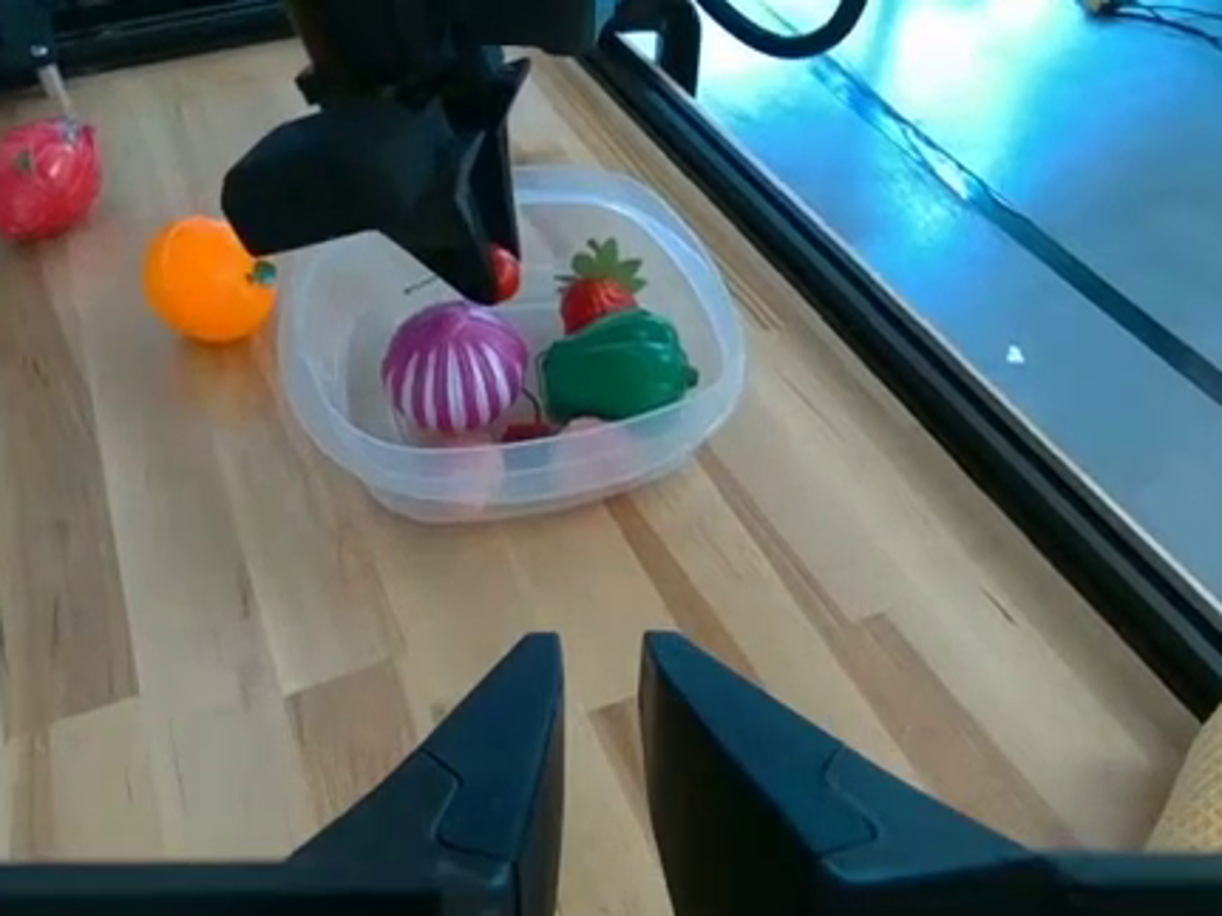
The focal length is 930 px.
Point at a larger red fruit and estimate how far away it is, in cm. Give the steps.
Position in the image: (43, 174)
Endpoints: (32, 122), (52, 237)
Span in the image = √((52 - 32)² + (237 - 122)²) = 117 px
Real span ≈ 5.6 cm
Distance from the camera = focal length · real span / span in the image = 930 · 5.6 / 117 = 44.5 cm
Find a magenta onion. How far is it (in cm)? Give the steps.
Position in the image: (455, 364)
Endpoints: (405, 416), (503, 318)
Span in the image = √((503 - 405)² + (416 - 318)²) = 139 px
Real span ≈ 5.4 cm
Distance from the camera = focal length · real span / span in the image = 930 · 5.4 / 139 = 36.1 cm
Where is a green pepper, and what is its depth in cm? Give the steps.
Position in the image: (616, 372)
Endpoints: (545, 391), (680, 346)
Span in the image = √((680 - 545)² + (391 - 346)²) = 142 px
Real span ≈ 5.4 cm
Distance from the camera = focal length · real span / span in the image = 930 · 5.4 / 142 = 35.4 cm
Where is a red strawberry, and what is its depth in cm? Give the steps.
Position in the image: (605, 282)
Endpoints: (562, 294), (640, 260)
Span in the image = √((640 - 562)² + (294 - 260)²) = 85 px
Real span ≈ 3.5 cm
Distance from the camera = focal length · real span / span in the image = 930 · 3.5 / 85 = 38.3 cm
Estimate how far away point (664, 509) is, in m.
0.355
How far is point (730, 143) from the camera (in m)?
0.491
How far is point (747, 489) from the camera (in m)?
0.361
